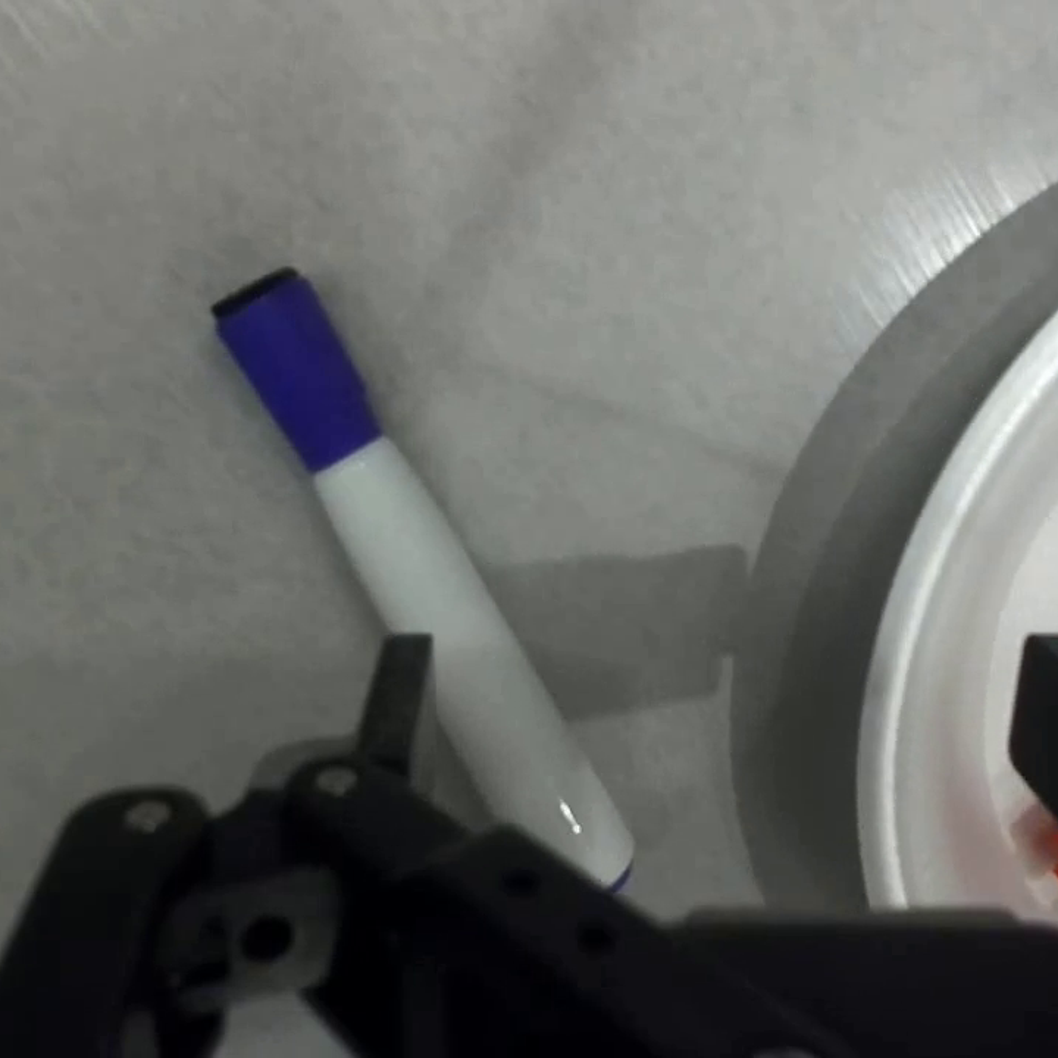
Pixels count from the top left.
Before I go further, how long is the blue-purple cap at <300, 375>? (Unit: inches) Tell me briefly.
Approximately 1.3in.
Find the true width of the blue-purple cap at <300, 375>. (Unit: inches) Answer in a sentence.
It's about 0.6in across.
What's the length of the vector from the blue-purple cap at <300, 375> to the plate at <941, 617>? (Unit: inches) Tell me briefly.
Approximately 4.6in.
